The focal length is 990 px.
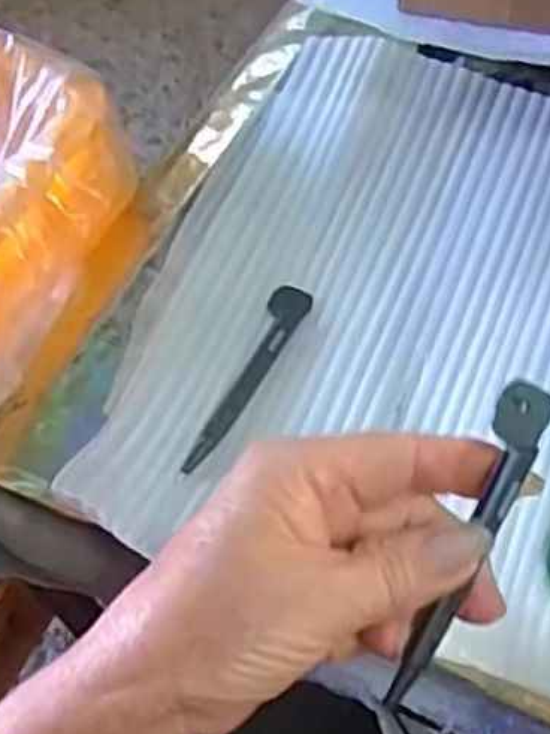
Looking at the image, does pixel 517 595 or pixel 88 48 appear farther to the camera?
pixel 88 48

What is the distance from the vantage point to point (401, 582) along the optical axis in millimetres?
259

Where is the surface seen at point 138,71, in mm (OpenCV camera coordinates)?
(-161, -347, 1273)

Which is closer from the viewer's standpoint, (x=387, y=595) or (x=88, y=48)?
(x=387, y=595)

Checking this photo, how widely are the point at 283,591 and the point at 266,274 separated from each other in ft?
0.664

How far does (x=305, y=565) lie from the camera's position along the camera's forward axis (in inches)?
9.94

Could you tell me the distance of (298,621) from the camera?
0.815 ft

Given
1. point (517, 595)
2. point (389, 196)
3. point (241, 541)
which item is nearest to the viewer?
point (241, 541)

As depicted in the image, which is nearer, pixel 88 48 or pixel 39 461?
pixel 39 461

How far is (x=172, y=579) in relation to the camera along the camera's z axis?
0.250m

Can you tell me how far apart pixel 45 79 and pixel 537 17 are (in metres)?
0.224

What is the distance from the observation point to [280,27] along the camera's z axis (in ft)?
1.752

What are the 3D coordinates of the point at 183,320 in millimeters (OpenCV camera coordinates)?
(-37, -17, 416)

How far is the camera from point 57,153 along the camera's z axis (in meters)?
0.425

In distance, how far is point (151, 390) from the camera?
39.5 centimetres

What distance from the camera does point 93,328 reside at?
16.52 inches

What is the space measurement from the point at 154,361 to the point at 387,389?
94 mm

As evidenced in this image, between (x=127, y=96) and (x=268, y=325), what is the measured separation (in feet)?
2.927

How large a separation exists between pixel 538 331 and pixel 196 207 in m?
0.158

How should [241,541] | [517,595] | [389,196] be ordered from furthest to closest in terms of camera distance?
[389,196], [517,595], [241,541]

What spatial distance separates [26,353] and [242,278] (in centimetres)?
9.6

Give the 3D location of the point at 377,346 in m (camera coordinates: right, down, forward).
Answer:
(0.042, -0.007, 0.405)

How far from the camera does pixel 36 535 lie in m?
0.389
